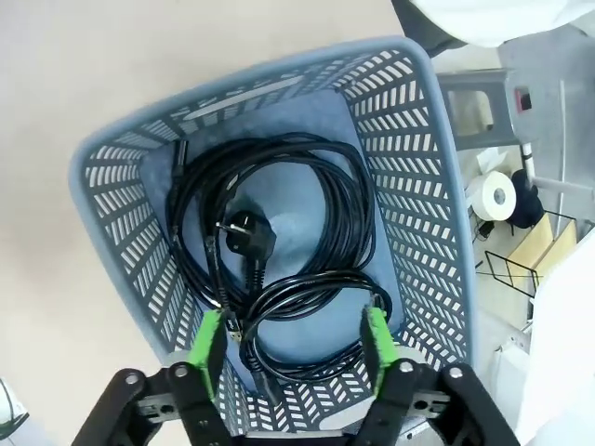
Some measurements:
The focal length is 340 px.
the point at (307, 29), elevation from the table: 0 centimeters.
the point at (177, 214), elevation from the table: 2 centimeters.
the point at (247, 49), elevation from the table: 0 centimeters.
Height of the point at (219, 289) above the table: 2 centimeters.
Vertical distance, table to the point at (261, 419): 4 centimeters.
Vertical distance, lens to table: 30 centimeters.
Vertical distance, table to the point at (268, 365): 2 centimeters.
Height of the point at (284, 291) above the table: 3 centimeters.
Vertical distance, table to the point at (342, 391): 5 centimeters.
